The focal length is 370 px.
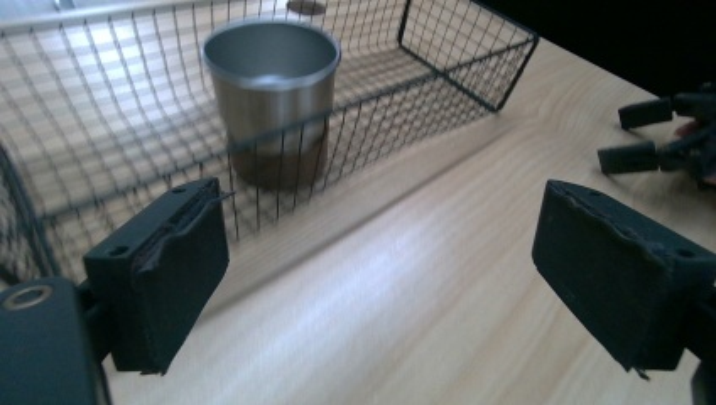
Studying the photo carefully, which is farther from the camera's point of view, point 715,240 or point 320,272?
point 715,240

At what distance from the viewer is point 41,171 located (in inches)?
9.34

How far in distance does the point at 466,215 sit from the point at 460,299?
0.07 meters

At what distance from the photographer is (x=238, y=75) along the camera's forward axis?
23.6cm

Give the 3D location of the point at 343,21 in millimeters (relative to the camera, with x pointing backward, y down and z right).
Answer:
(-445, -222, -18)

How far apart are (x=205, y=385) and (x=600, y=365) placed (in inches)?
8.47

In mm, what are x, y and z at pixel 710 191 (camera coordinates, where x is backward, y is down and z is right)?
(-332, -10, 321)

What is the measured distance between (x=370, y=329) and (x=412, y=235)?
73 millimetres

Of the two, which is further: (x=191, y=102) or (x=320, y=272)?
(x=191, y=102)

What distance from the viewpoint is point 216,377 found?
17.7 cm

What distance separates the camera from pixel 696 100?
12.65 inches

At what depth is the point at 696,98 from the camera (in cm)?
32.2

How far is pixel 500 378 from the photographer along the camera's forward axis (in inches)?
7.70

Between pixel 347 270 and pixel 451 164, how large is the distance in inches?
5.33

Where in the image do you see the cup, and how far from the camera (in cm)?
(272,93), 19.1 cm

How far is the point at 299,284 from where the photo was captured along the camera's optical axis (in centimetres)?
21.4

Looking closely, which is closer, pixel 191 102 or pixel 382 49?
pixel 191 102

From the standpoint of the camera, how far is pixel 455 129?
1.095 ft
